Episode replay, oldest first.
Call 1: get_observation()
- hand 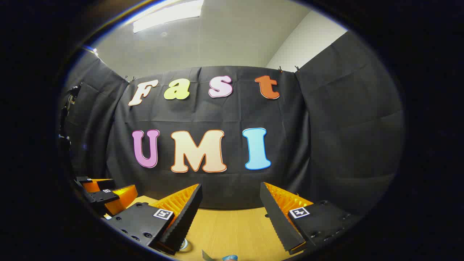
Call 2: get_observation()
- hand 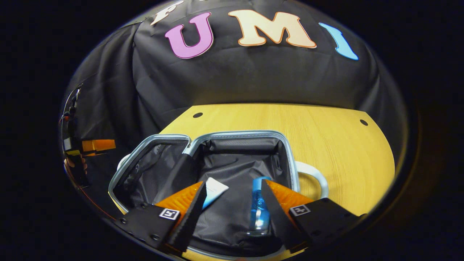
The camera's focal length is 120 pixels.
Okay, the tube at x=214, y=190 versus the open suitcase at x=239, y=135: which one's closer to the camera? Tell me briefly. I'd say the tube.
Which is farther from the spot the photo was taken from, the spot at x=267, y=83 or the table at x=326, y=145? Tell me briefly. It's the spot at x=267, y=83.
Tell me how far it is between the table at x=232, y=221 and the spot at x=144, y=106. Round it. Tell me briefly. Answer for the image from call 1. Looks like 118 centimetres.
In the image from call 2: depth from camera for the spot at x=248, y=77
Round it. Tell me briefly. 49 centimetres from the camera.
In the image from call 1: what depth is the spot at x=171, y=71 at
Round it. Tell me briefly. 91 centimetres.
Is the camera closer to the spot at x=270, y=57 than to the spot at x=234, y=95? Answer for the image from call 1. No
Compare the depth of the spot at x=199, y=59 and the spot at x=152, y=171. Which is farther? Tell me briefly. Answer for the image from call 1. It's the spot at x=199, y=59.
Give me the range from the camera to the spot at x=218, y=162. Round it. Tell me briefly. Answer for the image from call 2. About 30 centimetres.
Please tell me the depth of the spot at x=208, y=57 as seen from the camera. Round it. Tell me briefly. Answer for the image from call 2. The depth is 45 centimetres.
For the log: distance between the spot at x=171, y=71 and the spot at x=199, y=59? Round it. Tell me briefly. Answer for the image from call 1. Estimated: 154 centimetres.
